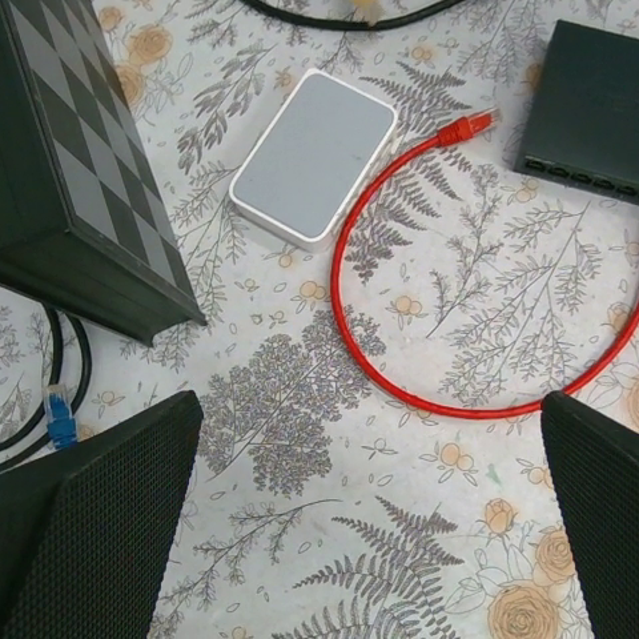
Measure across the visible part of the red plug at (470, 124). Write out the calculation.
Physical size ≈ 4.5 cm
Edge pixels: (439, 141), (498, 111)
Apparent size = √((498 − 439)² + (141 − 111)²) = 66 px
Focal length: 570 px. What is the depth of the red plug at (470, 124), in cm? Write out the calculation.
Depth = focal length × physical size / apparent size = 570 × 4.5 / 66 = 38.9 cm
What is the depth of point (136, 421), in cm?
11.9
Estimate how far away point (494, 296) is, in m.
0.355
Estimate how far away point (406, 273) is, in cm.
35.9
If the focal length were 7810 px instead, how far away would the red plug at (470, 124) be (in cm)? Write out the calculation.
Depth = focal length × physical size / apparent size = 7810 × 4.5 / 66 = 532.5 cm
